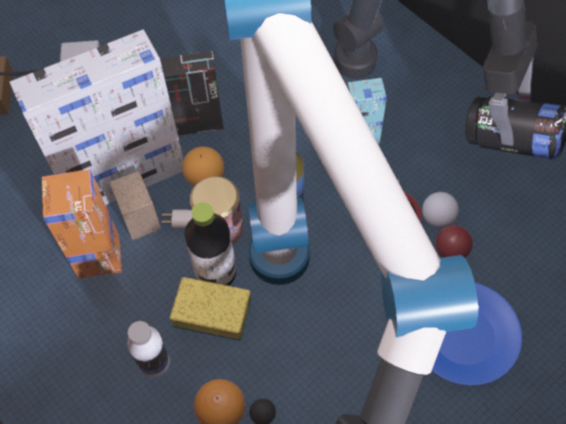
Query: How far does the camera sit from the ball @ (440, 209)?
a) 3.41 m b) 1.27 m c) 2.08 m d) 0.78 m
Result: b) 1.27 m
Query: please estimate depth for the spot at pixel (35, 124)
a) 1.11 m b) 1.74 m
Result: a) 1.11 m
Query: Give the depth of the jar @ (526, 124) relative to the camera.
a) 1.78 m b) 1.18 m
Result: b) 1.18 m
Query: dist the jar @ (526, 124) to the ball @ (440, 209)?
a) 0.19 m b) 0.28 m c) 0.13 m d) 0.41 m
Result: a) 0.19 m
Query: Can you tell how far the spot at pixel (225, 330) is from the camera?
a) 1.21 m b) 0.73 m
Result: a) 1.21 m
